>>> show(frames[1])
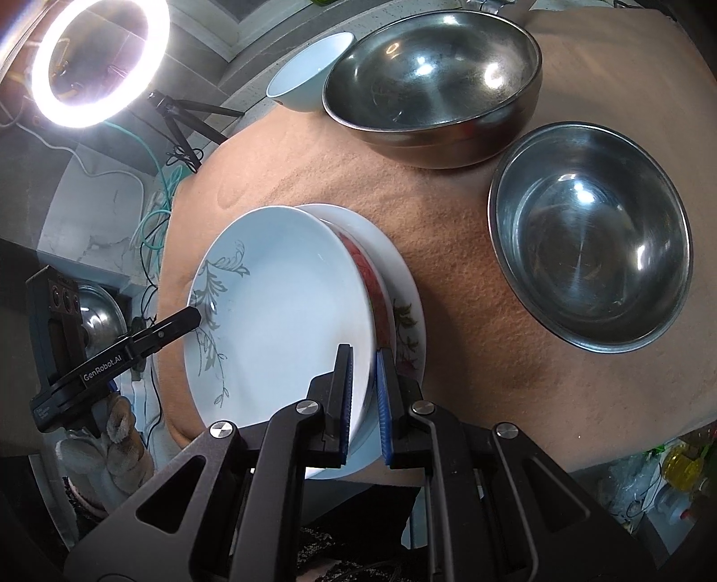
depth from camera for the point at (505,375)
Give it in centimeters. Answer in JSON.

{"estimate_cm": 13.7}

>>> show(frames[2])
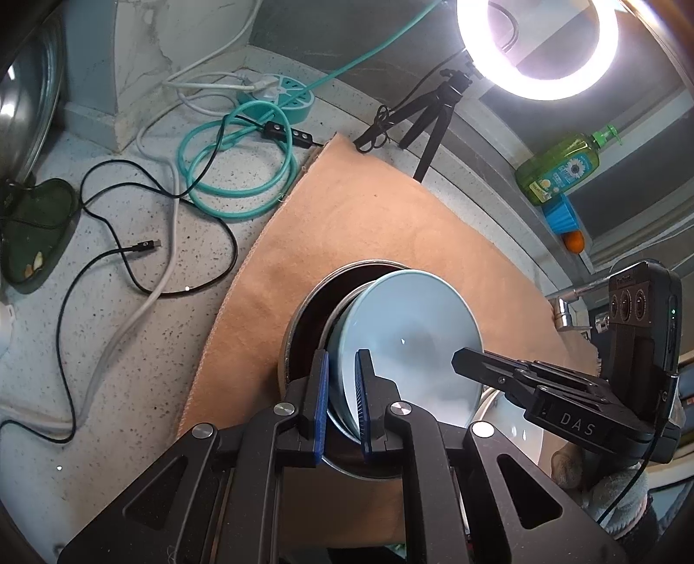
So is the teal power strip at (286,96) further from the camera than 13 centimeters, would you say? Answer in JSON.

{"estimate": true}

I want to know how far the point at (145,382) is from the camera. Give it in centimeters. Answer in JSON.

{"estimate_cm": 16.6}

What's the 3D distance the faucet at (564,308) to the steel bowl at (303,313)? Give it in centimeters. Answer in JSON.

{"estimate_cm": 56.3}

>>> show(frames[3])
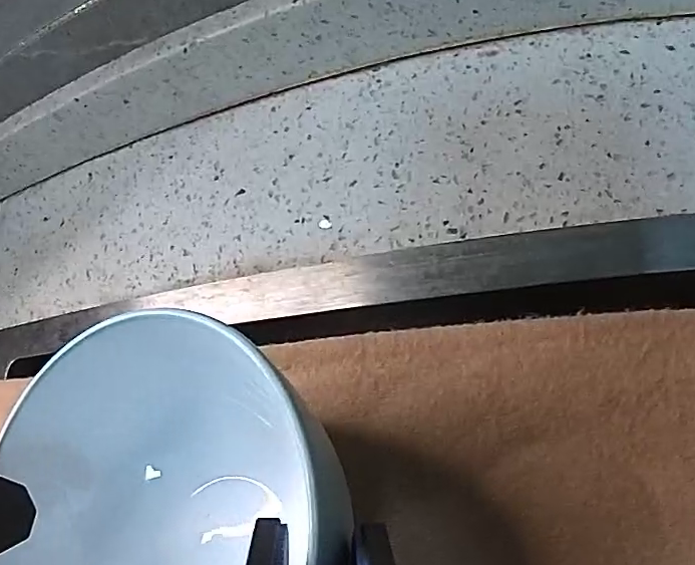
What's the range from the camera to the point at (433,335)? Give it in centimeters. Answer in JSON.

{"estimate_cm": 17.0}

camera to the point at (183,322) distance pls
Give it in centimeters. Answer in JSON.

{"estimate_cm": 13.7}

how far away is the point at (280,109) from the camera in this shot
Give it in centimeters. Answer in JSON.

{"estimate_cm": 27.8}

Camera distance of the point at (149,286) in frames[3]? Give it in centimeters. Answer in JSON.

{"estimate_cm": 27.1}

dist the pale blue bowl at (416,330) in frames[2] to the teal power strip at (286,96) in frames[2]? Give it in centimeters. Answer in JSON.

{"estimate_cm": 36.3}

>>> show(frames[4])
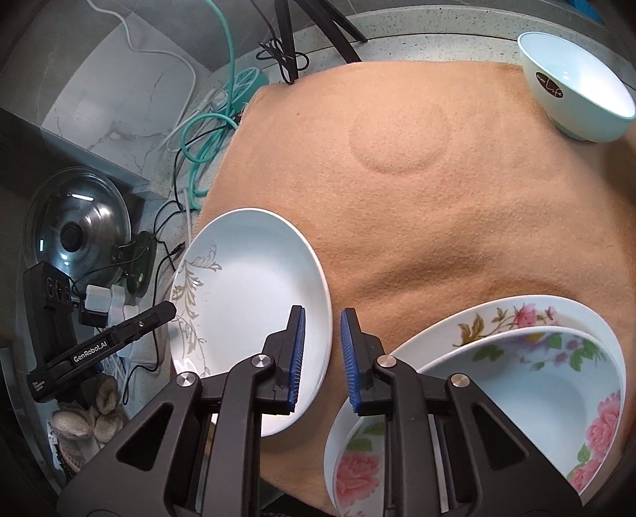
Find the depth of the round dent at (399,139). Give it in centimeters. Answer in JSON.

{"estimate_cm": 16.6}

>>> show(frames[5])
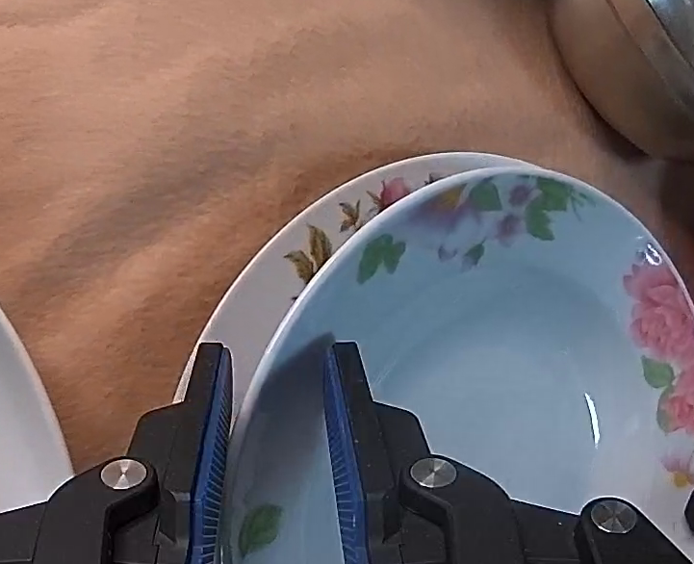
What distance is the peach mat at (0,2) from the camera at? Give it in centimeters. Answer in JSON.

{"estimate_cm": 15.0}

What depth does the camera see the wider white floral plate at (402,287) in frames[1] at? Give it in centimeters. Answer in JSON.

{"estimate_cm": 14.9}

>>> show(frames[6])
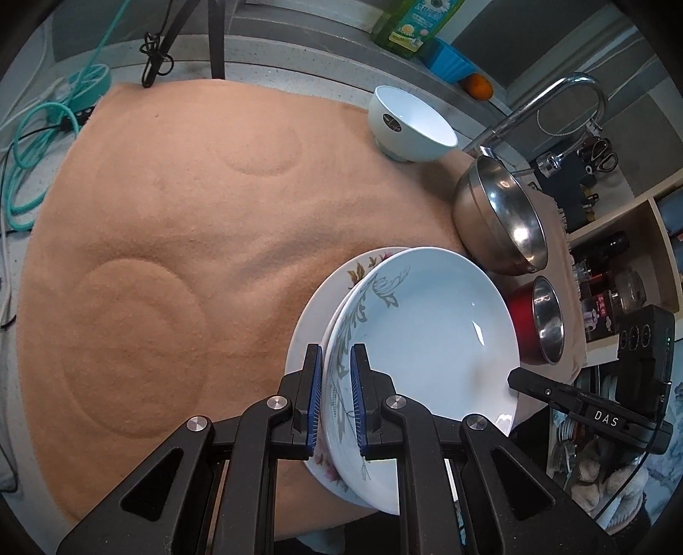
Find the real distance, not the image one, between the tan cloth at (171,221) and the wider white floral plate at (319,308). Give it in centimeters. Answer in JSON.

{"estimate_cm": 12.2}

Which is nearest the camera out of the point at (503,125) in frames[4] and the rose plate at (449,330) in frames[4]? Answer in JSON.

{"estimate": "rose plate at (449,330) in frames[4]"}

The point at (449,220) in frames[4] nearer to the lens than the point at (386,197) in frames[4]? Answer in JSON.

{"estimate": true}

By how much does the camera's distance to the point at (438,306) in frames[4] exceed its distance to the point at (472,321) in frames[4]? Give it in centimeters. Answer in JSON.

{"estimate_cm": 3.2}

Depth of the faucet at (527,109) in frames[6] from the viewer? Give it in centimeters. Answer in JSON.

{"estimate_cm": 26.0}

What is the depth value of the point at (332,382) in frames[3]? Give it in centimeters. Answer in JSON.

{"estimate_cm": 17.6}

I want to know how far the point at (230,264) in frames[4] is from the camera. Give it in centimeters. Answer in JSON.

{"estimate_cm": 21.3}

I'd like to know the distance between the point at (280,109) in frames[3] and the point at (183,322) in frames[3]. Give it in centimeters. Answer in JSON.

{"estimate_cm": 16.8}

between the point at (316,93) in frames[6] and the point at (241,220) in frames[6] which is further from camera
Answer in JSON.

{"estimate": "point at (316,93) in frames[6]"}

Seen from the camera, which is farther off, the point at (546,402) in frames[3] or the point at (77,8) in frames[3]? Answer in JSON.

{"estimate": "point at (77,8) in frames[3]"}

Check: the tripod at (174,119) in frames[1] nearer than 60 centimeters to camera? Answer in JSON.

{"estimate": true}

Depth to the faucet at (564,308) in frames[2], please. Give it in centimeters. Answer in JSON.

{"estimate_cm": 41.8}

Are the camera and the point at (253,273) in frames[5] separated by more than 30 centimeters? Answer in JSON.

{"estimate": false}

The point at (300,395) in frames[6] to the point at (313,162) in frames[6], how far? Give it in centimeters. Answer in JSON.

{"estimate_cm": 20.4}

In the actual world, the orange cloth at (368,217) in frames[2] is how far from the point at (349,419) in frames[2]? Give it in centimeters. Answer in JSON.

{"estimate_cm": 21.6}

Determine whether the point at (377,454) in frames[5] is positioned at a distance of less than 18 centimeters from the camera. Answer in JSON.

{"estimate": true}

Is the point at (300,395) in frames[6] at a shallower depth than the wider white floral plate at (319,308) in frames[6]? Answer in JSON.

{"estimate": true}

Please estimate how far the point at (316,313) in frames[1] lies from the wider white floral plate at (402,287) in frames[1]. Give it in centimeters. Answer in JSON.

{"estimate_cm": 6.2}

